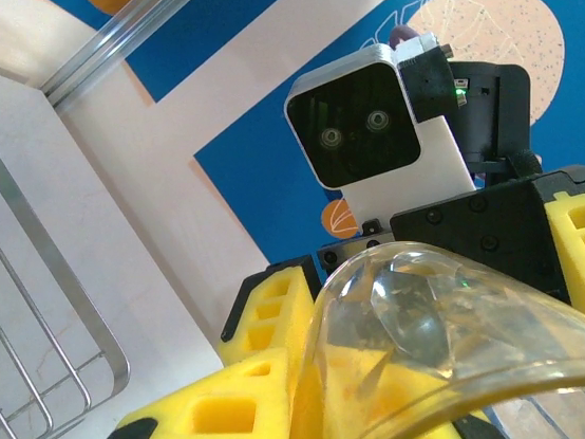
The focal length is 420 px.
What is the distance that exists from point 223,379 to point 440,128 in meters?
0.118

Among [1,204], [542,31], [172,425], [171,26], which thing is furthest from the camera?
[171,26]

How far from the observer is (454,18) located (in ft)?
1.978

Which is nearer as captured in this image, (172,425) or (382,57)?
(172,425)

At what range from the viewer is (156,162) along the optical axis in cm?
68.5

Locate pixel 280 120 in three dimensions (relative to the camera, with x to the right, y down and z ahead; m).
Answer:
(-0.019, -0.156, 0.651)

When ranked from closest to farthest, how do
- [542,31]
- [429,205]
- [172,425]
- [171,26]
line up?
[172,425]
[429,205]
[542,31]
[171,26]

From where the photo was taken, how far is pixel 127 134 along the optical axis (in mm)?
694

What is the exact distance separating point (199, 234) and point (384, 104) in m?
0.562

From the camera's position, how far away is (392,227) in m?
0.164

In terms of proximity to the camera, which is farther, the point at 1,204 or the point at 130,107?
the point at 130,107

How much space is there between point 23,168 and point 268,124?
338 mm

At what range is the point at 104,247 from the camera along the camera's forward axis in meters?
0.538

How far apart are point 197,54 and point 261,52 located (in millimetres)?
106

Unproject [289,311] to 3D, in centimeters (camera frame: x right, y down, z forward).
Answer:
(-0.1, 3.0, 13.6)

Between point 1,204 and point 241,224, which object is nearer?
point 1,204

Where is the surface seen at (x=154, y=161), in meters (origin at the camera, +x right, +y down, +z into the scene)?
(-0.227, -0.096, 0.686)

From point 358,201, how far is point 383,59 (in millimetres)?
59

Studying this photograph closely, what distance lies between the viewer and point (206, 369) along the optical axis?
1.833ft

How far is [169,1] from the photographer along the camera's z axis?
2.170 ft

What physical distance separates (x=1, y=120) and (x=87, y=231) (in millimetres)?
178

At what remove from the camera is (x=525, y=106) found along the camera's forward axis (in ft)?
0.744

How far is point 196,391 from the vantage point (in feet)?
0.236
